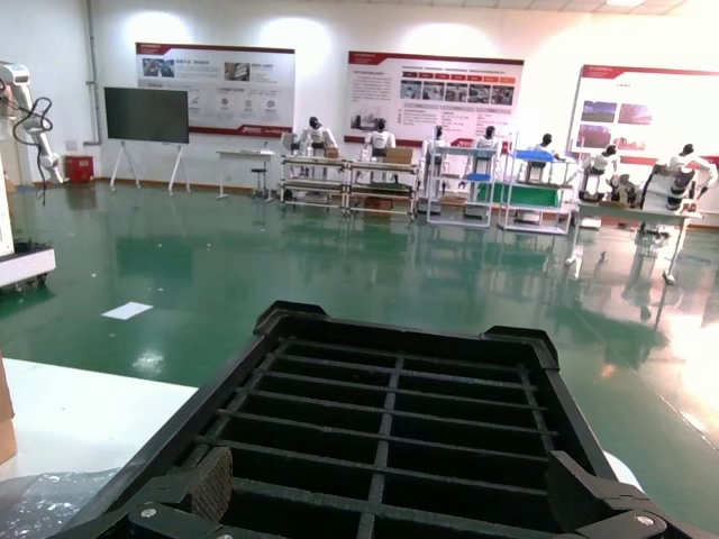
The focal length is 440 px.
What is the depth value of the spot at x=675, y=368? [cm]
about 243.4 centimeters
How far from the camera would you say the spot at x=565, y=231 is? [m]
about 5.644 meters
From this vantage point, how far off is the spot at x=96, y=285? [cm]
about 302.3 centimeters
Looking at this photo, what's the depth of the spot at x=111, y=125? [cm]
about 626.8 centimeters
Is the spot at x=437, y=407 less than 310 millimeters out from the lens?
no
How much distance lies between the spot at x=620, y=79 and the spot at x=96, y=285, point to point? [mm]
about 6297 millimeters
